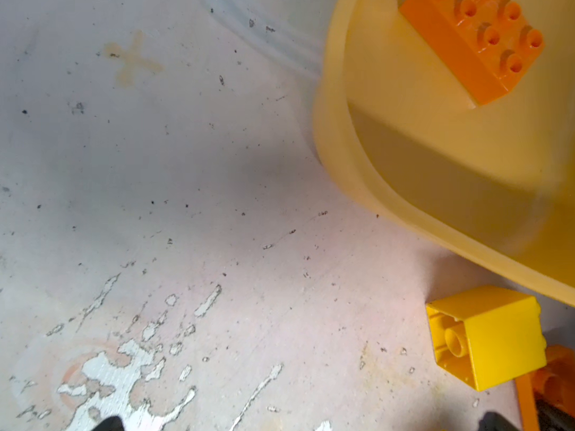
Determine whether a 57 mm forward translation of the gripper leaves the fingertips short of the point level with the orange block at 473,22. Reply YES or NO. YES
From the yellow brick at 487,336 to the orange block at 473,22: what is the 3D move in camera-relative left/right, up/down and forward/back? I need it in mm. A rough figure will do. left by 4 / up by 135 / forward by 5
